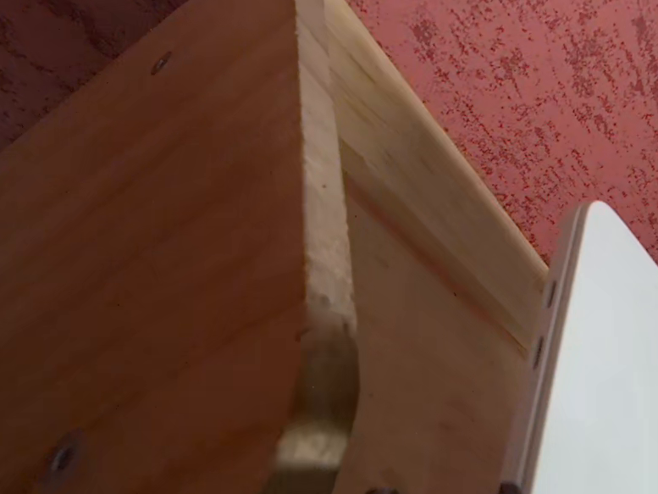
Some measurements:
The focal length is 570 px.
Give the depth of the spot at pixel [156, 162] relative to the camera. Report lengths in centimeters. Around 19.1 cm.
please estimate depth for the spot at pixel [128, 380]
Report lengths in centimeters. Around 14.2 cm.
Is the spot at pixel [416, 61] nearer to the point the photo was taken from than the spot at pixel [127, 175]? No.
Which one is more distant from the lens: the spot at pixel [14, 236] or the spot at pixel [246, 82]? The spot at pixel [14, 236].
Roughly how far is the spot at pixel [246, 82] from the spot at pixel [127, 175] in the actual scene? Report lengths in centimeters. Around 5.0 cm.
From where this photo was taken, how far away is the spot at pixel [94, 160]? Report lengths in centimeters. Around 21.9 cm.
